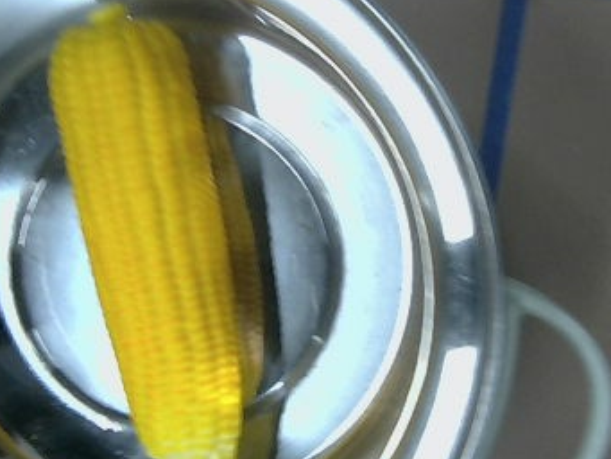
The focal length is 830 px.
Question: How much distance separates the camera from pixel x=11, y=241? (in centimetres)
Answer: Approx. 33.0 cm

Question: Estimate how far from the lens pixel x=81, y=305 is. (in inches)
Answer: Approx. 13.2 in

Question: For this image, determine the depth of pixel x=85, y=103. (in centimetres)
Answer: Approx. 27.8 cm

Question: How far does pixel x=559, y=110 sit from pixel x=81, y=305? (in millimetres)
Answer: Approx. 210 mm

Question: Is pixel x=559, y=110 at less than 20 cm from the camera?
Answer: No

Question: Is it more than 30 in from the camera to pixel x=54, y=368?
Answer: No

